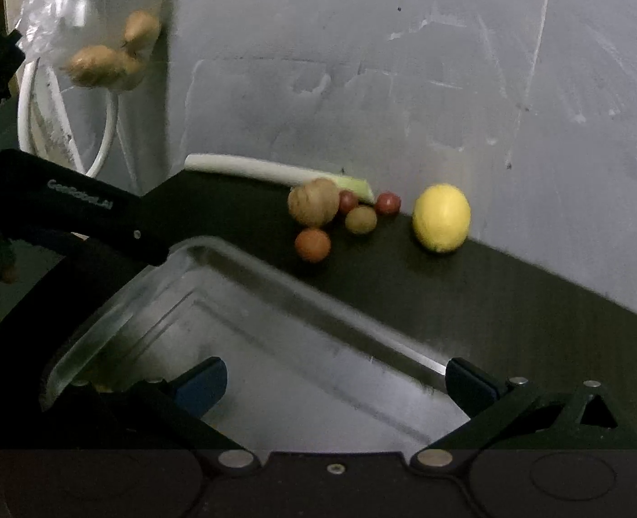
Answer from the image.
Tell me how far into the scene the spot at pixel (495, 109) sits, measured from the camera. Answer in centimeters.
23.0 cm

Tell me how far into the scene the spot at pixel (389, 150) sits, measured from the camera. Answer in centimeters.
30.8 cm

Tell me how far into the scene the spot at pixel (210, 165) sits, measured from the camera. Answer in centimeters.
39.2 cm

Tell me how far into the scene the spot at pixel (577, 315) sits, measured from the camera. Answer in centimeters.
23.9 cm

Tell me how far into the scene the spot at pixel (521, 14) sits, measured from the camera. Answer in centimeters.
16.7 cm

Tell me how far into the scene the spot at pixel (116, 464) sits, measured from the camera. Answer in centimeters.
4.6 cm

